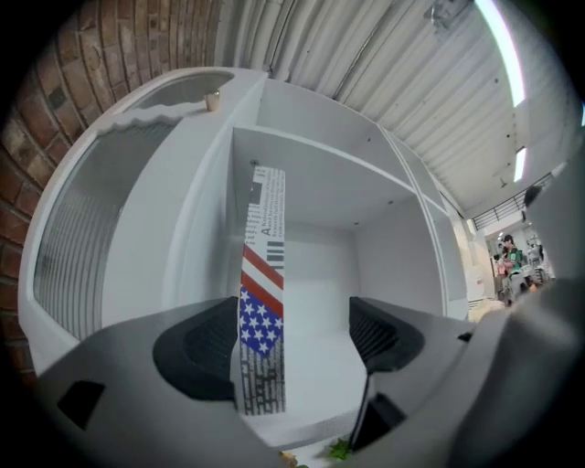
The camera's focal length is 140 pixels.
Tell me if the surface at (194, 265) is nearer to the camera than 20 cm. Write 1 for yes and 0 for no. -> 1
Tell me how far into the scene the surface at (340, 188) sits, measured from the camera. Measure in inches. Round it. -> about 10 in
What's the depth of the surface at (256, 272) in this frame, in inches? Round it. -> about 4 in
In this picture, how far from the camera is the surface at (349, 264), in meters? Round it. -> about 0.41 m
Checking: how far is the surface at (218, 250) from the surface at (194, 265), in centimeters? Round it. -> about 10 cm
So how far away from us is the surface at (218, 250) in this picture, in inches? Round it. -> about 8 in
